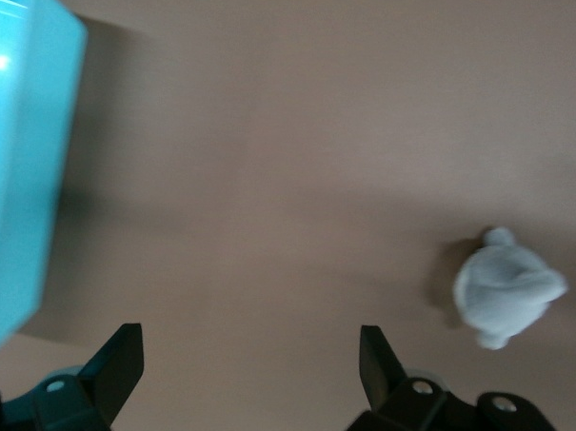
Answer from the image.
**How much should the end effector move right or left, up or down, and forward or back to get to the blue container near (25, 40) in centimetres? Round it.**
left: 16, up: 17 and forward: 10

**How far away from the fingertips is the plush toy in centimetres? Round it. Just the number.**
32

